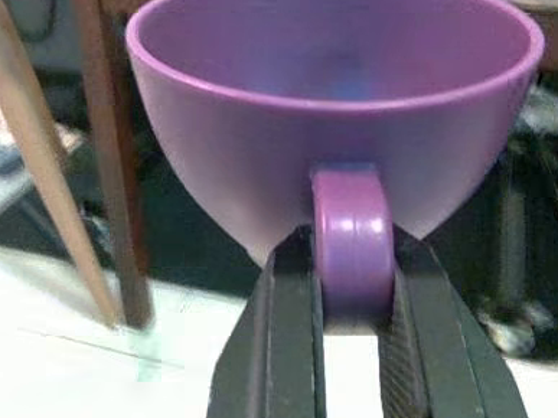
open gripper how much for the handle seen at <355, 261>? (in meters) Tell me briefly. The handle seen at <355, 261>: about 0.012 metres.
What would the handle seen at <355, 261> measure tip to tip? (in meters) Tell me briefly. close to 0.027 metres
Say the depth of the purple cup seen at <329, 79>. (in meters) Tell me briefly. 0.191 metres or so.
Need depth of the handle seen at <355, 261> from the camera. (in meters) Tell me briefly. 0.087 metres from the camera.
